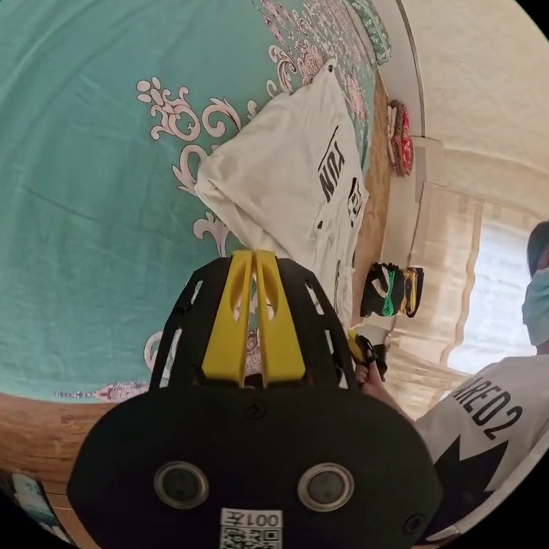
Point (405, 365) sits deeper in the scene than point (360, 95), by 77.1 cm.
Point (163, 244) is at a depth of 15.1 cm.
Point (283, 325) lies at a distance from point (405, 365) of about 171.9 cm.
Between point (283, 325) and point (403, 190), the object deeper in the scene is point (403, 190).
